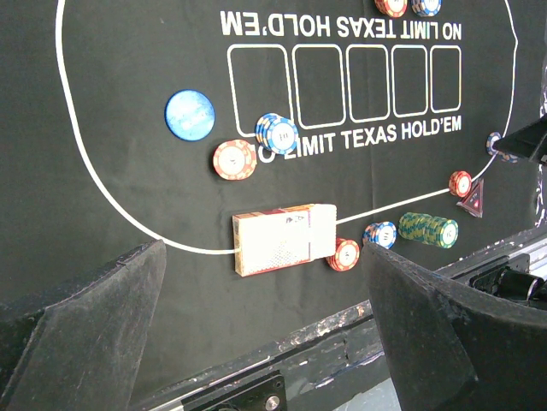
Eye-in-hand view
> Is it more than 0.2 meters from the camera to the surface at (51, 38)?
yes
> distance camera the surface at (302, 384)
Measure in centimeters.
46.3
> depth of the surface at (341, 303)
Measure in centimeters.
47.0
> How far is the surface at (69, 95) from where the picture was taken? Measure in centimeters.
28.3
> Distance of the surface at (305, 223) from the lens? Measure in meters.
0.393
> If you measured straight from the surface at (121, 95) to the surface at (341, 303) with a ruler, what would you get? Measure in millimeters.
374
